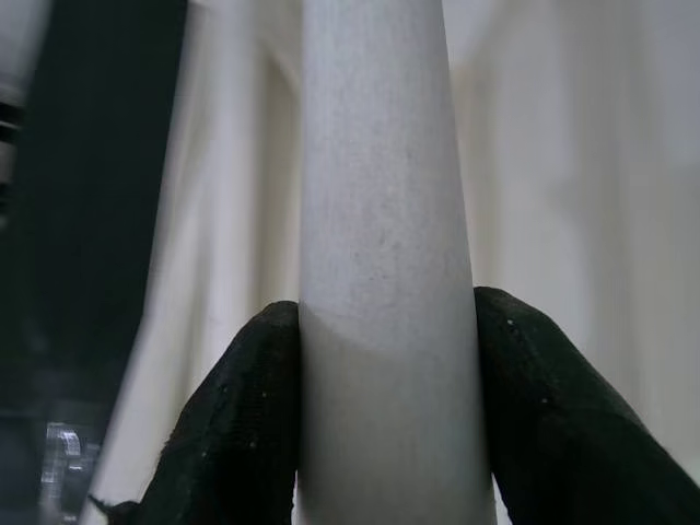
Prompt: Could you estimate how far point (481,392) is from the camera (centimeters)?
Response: approx. 7.6 centimeters

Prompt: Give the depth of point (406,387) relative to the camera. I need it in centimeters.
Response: approx. 7.1 centimeters

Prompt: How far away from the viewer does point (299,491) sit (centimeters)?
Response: approx. 7.8 centimeters

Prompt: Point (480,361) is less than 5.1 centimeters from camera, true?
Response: no

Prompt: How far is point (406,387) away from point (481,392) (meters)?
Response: approx. 0.015 meters

